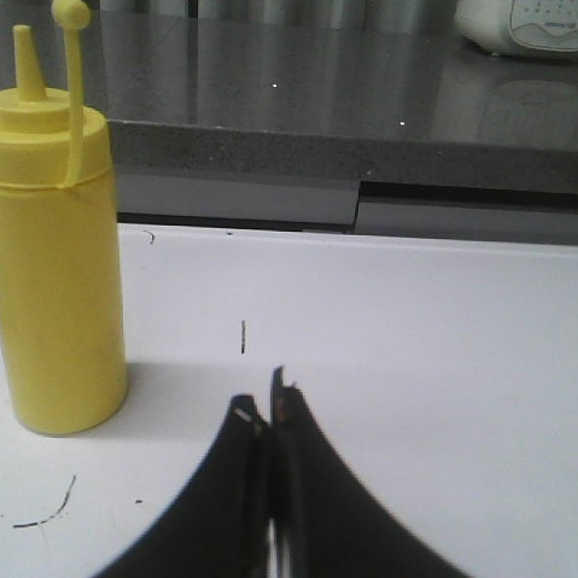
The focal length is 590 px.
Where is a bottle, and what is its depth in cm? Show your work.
Pixel: (47, 254)
Edges: (21, 26), (72, 433)
Size in pixels = √((72 − 21)² + (433 − 26)²) = 410 px
Real size ≈ 19.8 cm
Depth = focal length × real size / size in pixels = 590 × 19.8 / 410 = 28.5 cm
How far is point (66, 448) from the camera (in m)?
0.310
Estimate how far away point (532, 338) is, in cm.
42.5
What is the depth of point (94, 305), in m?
0.287
